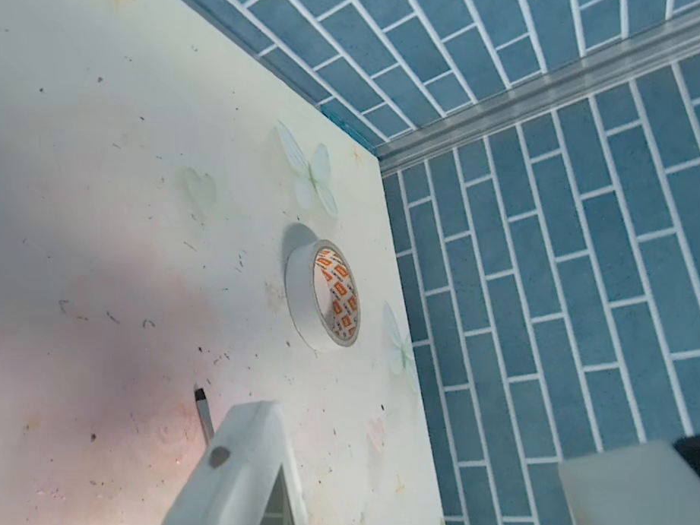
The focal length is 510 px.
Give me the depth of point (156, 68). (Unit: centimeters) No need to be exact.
Approximately 35 cm.
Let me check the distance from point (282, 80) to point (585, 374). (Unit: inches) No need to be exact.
Approximately 19 in.
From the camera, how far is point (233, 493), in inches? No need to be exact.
Approximately 4 in.
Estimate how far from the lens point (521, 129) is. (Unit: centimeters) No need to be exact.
Approximately 74 cm.
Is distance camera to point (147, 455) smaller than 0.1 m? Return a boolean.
False
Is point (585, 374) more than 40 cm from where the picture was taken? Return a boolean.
True
